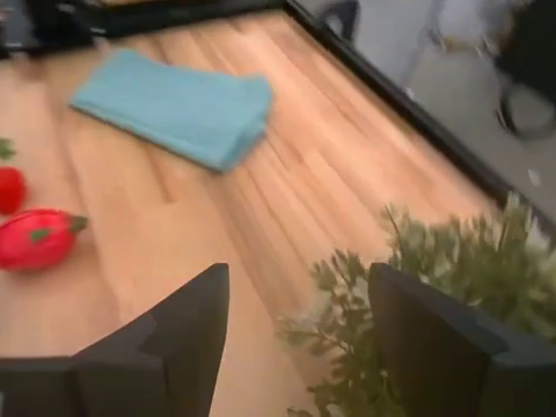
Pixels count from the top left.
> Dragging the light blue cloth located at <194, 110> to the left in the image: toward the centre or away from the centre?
away from the centre
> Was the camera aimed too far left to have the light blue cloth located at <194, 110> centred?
no
